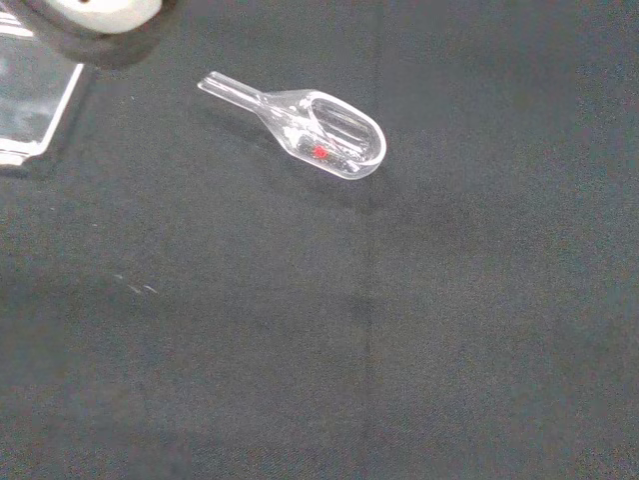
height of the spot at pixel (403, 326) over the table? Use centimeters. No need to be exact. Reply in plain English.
Its height is 0 centimetres.
